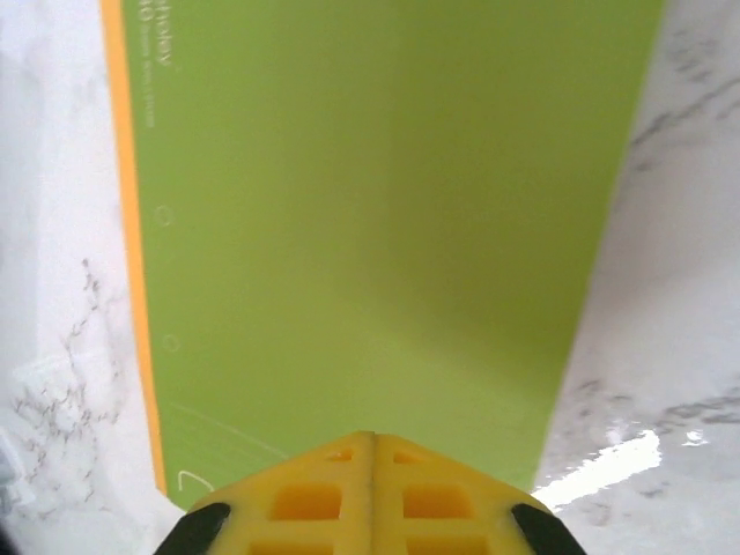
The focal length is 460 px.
nearer the camera, point (451, 117) or point (478, 452): point (451, 117)
depth of point (639, 222): 9cm
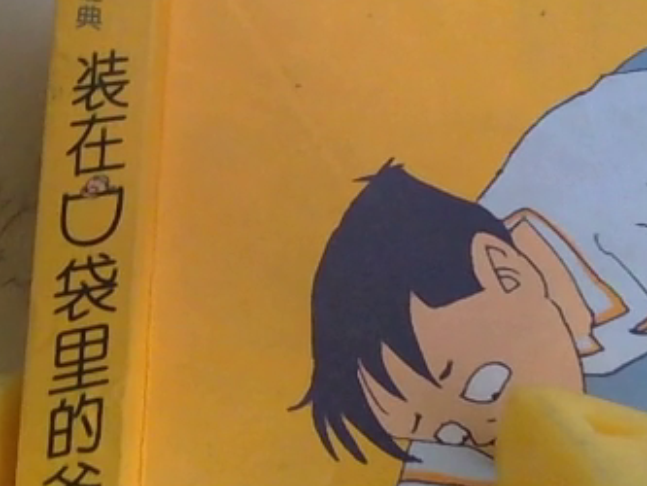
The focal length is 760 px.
nearer the camera, point (397, 185) or point (80, 236): point (80, 236)
depth of point (321, 102): 10cm
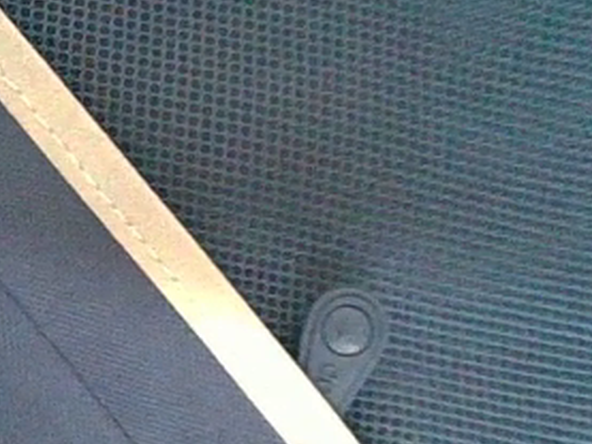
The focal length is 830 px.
depth of point (75, 161): 14cm
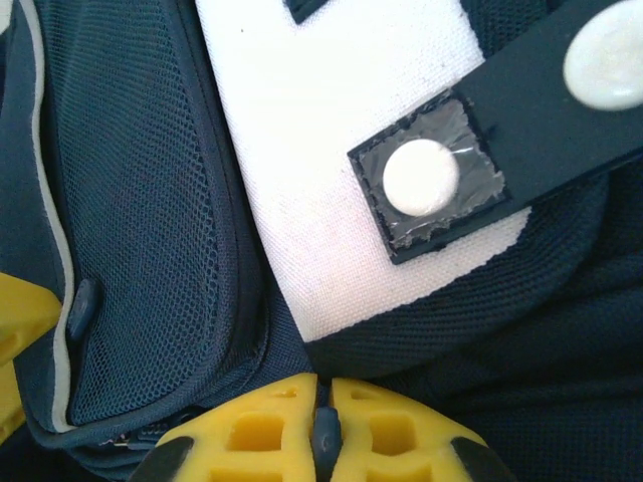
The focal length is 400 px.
depth of point (48, 136): 15cm
